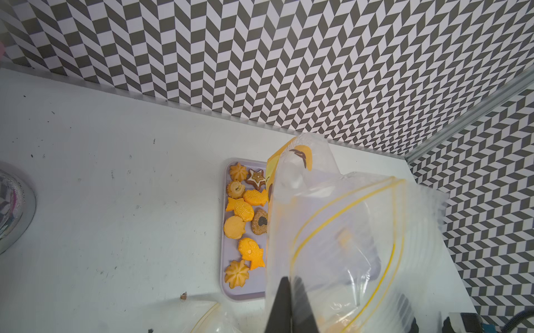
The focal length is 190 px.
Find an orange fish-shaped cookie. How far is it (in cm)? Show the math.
Location: (251, 252)
Endpoints: (244, 238), (259, 266)
Size in the image = √((259 - 244)² + (266 - 238)²) = 32 px
True size ≈ 5.9 cm
Distance from the camera = focal length · true size / size in the image = 190 · 5.9 / 32 = 35.0 cm
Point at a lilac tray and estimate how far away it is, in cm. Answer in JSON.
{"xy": [253, 290], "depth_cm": 34.0}
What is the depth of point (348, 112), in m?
0.577
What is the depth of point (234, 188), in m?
0.414
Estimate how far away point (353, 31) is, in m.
0.395
